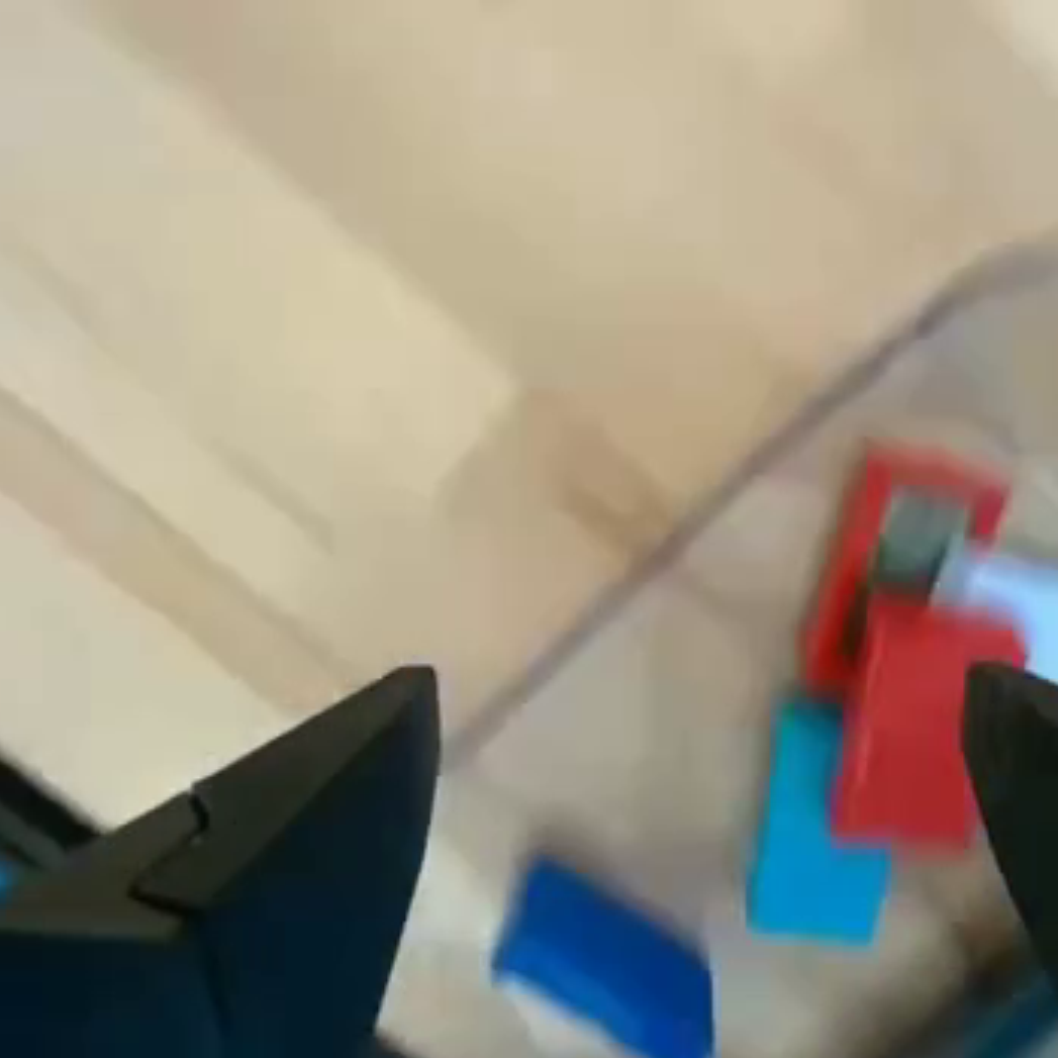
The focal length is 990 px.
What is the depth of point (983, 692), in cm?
10.2
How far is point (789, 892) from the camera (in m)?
0.27
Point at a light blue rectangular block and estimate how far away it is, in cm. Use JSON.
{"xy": [816, 889], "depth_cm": 26.4}
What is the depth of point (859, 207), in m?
0.24
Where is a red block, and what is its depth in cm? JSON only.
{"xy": [904, 792], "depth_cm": 23.7}
